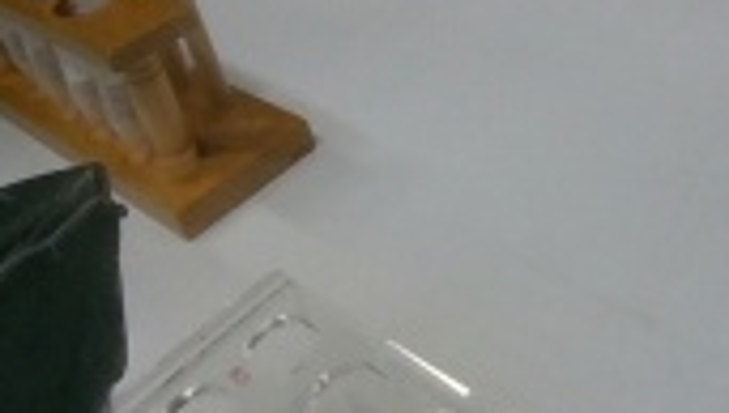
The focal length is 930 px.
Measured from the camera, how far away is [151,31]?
1.057 ft

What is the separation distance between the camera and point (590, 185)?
33.3 centimetres

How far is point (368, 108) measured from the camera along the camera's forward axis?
40.6 centimetres

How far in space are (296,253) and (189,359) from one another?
0.417 feet

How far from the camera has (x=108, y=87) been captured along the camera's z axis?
0.37m

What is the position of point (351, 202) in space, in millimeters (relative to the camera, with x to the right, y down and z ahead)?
(-4, -2, 360)

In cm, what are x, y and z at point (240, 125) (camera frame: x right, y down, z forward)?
(-5.0, -3.4, 39.2)

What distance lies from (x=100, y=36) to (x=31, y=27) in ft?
0.14

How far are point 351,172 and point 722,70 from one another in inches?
6.22

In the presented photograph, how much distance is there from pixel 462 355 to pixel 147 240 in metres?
0.14

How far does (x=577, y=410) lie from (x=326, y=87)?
21.2 centimetres

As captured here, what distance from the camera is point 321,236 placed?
34.9 centimetres

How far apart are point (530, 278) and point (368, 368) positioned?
11.4 centimetres

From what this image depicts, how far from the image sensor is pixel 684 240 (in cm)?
30.2

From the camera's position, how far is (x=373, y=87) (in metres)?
0.42

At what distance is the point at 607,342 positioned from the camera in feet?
0.92

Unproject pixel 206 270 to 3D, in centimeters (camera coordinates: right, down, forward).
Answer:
(-5.6, 2.3, 35.1)

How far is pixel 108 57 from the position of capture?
31.7 cm
